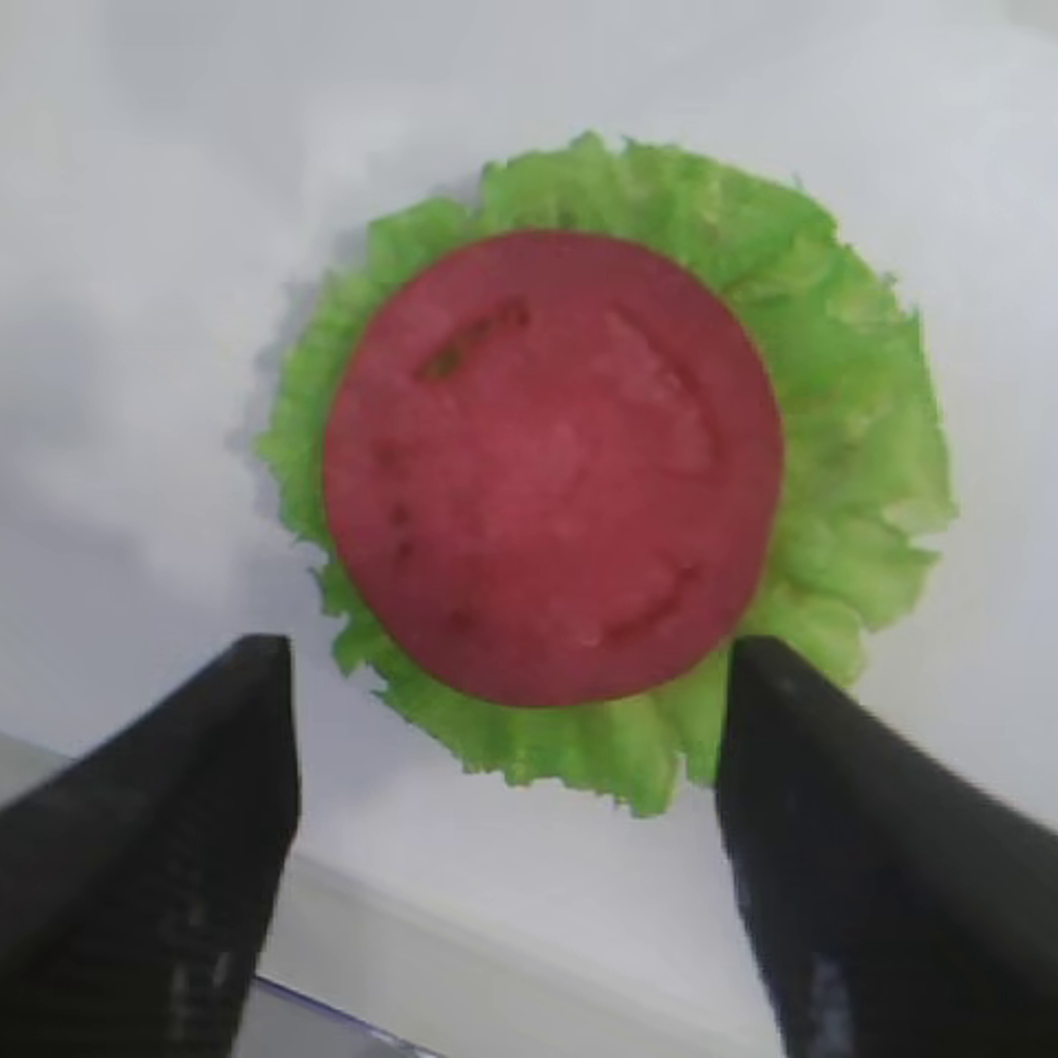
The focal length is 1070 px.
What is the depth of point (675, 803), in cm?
22.5
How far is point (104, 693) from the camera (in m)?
0.229
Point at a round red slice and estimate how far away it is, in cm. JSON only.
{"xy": [554, 435], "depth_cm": 17.8}
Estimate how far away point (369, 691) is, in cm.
22.5
